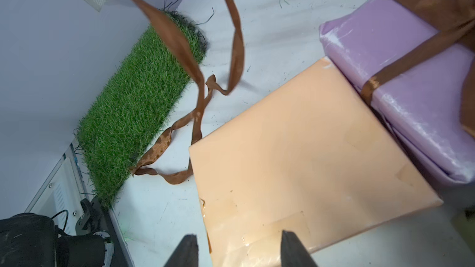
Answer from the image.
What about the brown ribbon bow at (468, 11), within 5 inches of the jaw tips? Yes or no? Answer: no
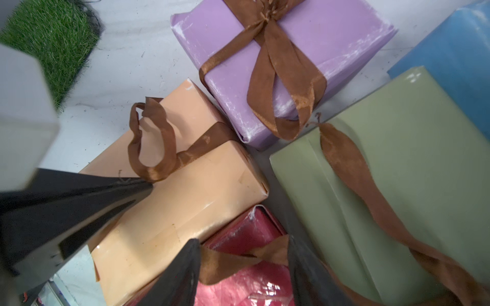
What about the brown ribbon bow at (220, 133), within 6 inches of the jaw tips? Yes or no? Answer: yes
